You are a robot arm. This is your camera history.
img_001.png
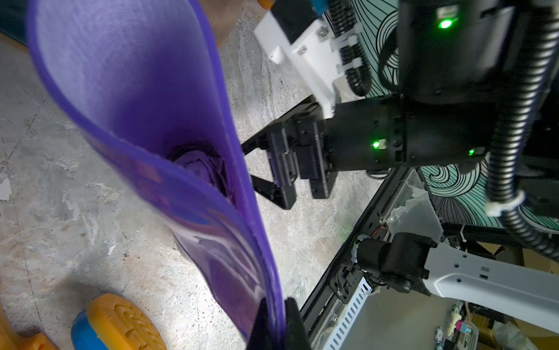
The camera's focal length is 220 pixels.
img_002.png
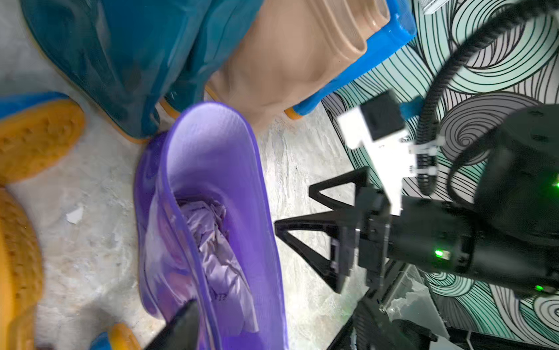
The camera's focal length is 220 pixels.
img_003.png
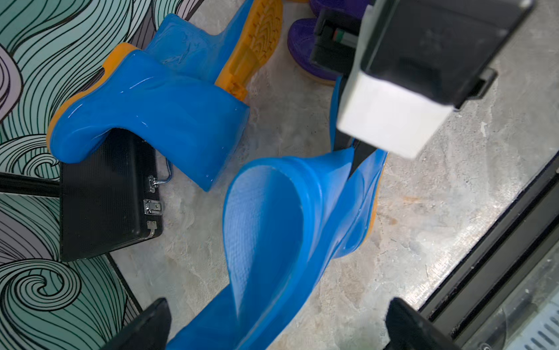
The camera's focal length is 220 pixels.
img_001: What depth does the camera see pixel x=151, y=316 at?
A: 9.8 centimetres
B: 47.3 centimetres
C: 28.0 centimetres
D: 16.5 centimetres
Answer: C
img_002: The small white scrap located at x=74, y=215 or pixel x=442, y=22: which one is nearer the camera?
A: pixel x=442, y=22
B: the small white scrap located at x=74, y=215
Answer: B
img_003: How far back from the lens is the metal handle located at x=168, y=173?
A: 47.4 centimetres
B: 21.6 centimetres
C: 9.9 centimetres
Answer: A
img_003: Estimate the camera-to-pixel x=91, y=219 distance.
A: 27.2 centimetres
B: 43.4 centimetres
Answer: B
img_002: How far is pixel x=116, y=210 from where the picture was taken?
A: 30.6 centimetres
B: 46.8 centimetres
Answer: A
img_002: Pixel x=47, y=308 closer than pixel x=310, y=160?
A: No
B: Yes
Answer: B
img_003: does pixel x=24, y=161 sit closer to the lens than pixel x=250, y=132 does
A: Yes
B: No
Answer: B
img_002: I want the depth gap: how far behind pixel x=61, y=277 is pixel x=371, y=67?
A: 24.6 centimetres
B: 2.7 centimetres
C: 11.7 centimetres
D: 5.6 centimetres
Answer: C
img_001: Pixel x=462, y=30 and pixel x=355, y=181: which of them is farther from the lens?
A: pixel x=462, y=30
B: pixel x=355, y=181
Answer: B
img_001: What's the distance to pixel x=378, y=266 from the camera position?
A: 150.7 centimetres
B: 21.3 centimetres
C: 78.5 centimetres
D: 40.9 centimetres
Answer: D
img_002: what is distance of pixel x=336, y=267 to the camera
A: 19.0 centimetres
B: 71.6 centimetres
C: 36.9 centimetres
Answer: A
